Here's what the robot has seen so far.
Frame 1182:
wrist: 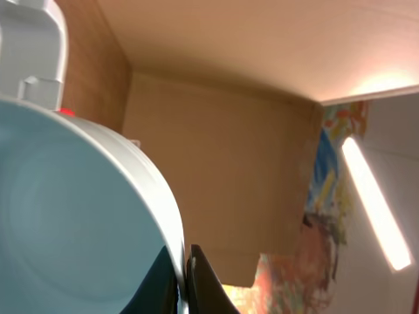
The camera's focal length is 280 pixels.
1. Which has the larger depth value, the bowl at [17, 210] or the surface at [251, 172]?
the surface at [251, 172]
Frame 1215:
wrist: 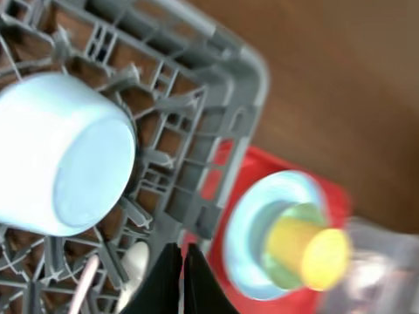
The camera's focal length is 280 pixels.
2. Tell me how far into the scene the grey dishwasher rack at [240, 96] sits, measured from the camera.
27.3 centimetres
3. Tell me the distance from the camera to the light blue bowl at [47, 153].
16.2 centimetres
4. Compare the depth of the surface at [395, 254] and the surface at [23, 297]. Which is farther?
the surface at [395, 254]
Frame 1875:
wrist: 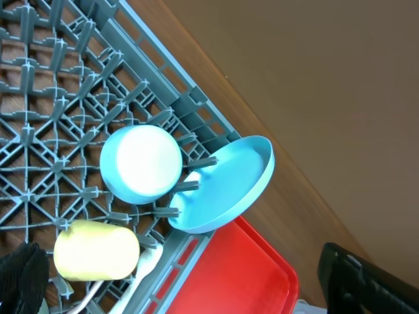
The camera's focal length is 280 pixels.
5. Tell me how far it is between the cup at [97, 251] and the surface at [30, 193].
13.2 centimetres
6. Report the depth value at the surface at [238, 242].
55.6 centimetres
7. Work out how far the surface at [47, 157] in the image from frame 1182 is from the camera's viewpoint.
11.1 centimetres
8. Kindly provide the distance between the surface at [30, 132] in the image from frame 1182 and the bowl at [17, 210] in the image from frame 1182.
4.1 centimetres
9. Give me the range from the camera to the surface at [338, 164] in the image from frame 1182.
249.4 centimetres
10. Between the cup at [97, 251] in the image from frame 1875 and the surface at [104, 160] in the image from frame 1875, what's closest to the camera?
the cup at [97, 251] in the image from frame 1875
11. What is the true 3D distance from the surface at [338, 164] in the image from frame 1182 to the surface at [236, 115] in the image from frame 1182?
172.6 centimetres
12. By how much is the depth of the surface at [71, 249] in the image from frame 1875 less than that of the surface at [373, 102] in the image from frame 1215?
19.4 centimetres
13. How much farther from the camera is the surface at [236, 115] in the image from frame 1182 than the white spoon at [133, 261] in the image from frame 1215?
81.2 centimetres
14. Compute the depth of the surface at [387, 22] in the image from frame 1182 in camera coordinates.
46.2 centimetres
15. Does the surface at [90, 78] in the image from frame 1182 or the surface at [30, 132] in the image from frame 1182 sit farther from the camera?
the surface at [90, 78] in the image from frame 1182
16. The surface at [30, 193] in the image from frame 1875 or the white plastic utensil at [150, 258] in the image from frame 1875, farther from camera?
the white plastic utensil at [150, 258] in the image from frame 1875
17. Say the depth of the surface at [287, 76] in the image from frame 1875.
52.4 centimetres
